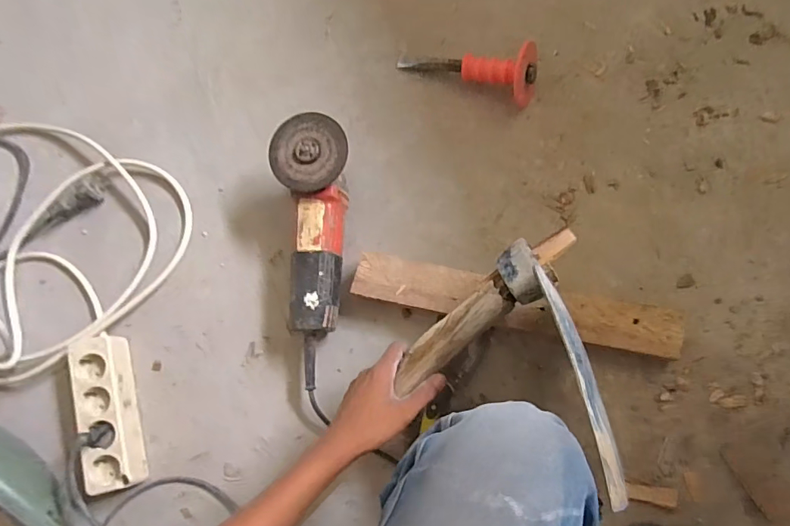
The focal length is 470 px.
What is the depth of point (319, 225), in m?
0.575
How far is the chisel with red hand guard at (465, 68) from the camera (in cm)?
63.9
